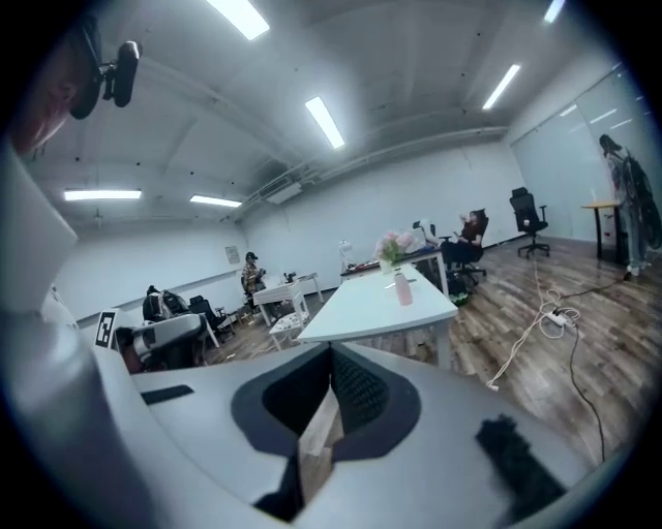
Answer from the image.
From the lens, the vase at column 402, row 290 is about 0.570 meters away.
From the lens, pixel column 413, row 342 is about 1.354 meters away.
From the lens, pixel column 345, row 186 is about 3.779 meters away.
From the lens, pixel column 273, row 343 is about 2.217 meters away.
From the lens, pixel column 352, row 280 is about 1.386 meters away.
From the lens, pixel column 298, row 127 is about 2.363 meters away.
